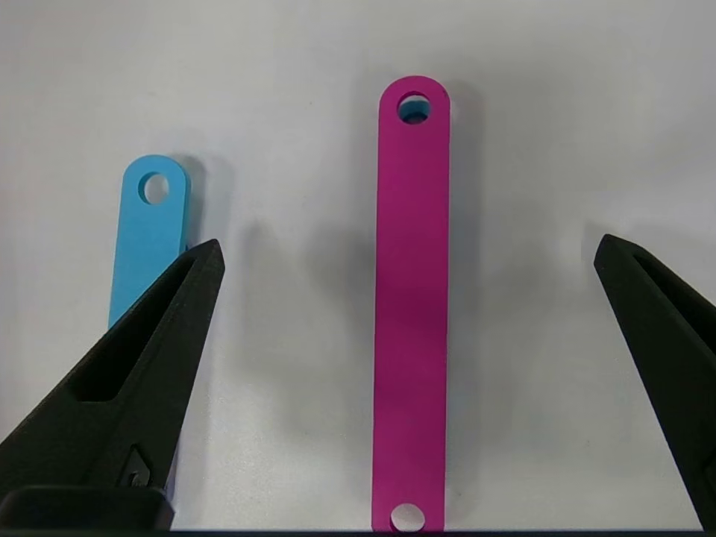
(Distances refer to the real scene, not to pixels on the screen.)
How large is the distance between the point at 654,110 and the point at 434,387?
0.329 ft

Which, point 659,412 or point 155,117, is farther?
point 155,117

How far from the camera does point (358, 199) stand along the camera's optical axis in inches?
5.75

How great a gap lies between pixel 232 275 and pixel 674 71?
14.2cm

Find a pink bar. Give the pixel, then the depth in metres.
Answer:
(411, 299), 0.131 metres

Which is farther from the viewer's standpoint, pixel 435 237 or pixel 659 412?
pixel 435 237

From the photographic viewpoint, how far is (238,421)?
0.483 ft

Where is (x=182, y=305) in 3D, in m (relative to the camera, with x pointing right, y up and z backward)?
(-0.036, -0.008, -0.102)

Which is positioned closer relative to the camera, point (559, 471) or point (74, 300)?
point (559, 471)

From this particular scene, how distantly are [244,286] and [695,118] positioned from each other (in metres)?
0.14

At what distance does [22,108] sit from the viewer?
0.540 feet

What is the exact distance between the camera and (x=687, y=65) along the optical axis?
5.32 inches

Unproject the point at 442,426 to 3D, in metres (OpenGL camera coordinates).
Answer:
(0.023, -0.042, -0.128)

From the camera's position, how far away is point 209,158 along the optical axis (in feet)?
0.51

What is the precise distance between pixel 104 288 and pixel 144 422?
0.09 m

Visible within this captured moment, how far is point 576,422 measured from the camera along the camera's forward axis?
0.436ft

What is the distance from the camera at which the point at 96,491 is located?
6.4 cm

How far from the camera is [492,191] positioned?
140mm
